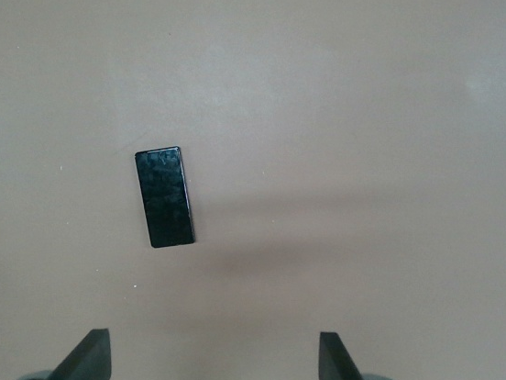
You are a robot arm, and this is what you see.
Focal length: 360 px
How wide is the phone @ (167,206), for grasping purposes, in millimeters? Roughly is fine. Number only.
=> 71
longest dimension the phone @ (167,206)
Use millimeters. Roughly is fine. Number only.
=> 155
Guess how far the phone @ (167,206) is from the lens. Use millimeters. Roughly is fine. Number only.
=> 572
